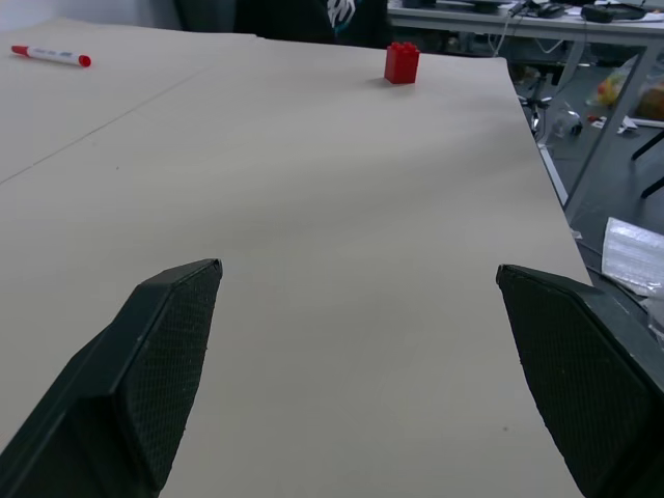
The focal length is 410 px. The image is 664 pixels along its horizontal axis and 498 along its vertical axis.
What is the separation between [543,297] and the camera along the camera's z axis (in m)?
0.08

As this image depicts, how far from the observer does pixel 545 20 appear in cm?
100.0

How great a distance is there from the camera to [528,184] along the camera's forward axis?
331 mm

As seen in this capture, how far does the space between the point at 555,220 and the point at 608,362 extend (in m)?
0.26

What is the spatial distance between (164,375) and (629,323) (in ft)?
0.26

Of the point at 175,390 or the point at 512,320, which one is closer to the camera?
the point at 175,390

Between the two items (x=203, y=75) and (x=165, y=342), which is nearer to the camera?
(x=165, y=342)

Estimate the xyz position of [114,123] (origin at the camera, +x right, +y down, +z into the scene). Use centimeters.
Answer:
(-22.2, -13.0, 41.4)

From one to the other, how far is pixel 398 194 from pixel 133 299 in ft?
0.84

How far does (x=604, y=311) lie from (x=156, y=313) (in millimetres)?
76

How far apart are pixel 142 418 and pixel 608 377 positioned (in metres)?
0.07

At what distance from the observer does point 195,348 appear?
0.08 metres

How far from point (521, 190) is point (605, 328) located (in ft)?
0.93

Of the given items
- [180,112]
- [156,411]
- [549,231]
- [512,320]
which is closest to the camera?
[156,411]

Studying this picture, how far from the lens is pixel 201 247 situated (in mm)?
250

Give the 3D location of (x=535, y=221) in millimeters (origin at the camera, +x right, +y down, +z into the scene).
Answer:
(144, -21, 286)

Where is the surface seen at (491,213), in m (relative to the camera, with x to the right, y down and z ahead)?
(0.114, -0.027, 0.292)

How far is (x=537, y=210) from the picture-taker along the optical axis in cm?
29.9

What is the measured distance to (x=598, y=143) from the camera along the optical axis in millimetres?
1206

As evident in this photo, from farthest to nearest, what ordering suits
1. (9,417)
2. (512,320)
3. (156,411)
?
(9,417), (512,320), (156,411)

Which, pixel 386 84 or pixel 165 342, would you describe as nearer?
pixel 165 342

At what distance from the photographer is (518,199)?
309 mm

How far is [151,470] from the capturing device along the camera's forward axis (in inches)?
2.50
